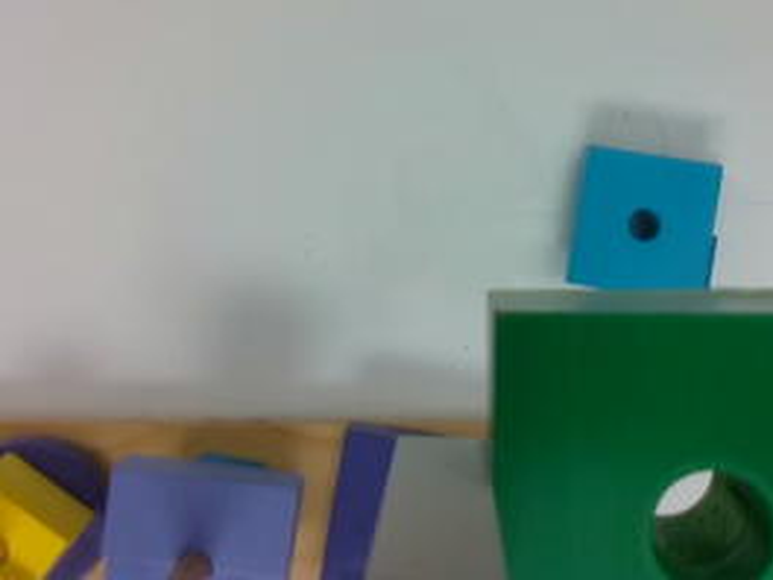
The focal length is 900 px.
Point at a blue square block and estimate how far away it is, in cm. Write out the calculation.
Position in the image: (645, 221)
Opposite edges: (580, 214), (713, 234)
Size in pixels = sqrt((713 - 580)^2 + (234 - 214)^2) = 134 px
Actual size: about 6.7 cm
Distance = focal length * actual size / size in pixels = 900 * 6.7 / 134 = 45.0 cm
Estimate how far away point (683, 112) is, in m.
0.469
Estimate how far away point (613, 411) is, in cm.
10.6
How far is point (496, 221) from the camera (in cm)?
46.6
